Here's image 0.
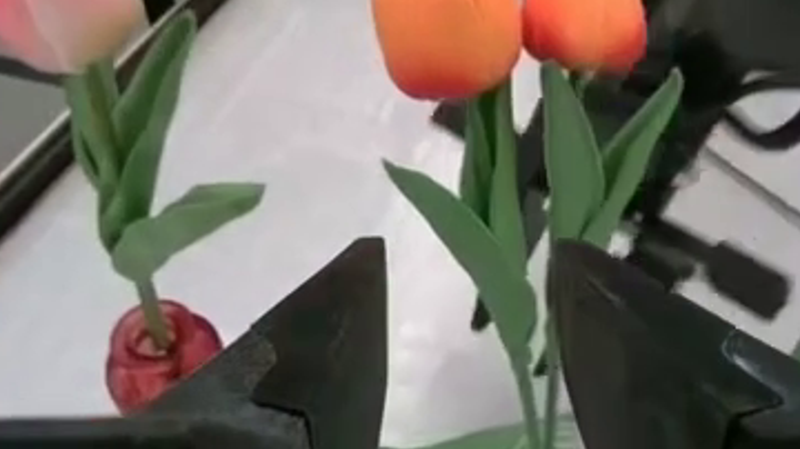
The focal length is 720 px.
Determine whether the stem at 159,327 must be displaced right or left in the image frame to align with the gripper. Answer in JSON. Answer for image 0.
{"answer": "right"}
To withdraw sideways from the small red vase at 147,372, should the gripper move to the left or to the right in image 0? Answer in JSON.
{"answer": "right"}
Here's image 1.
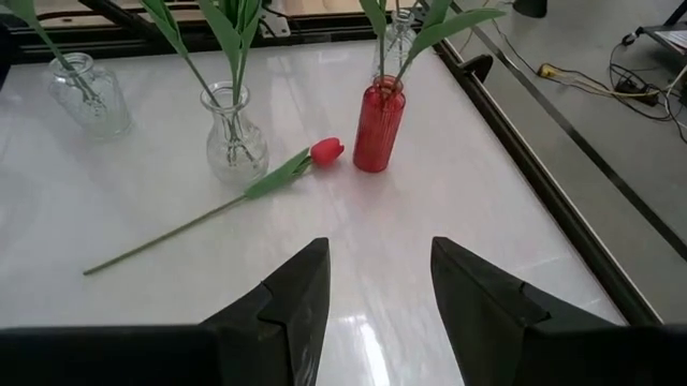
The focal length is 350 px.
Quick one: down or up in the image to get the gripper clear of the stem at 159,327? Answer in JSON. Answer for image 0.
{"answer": "up"}
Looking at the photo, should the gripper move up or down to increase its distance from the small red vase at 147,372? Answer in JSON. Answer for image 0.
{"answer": "up"}
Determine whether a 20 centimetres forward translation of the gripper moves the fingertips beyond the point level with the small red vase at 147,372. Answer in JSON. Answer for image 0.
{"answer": true}
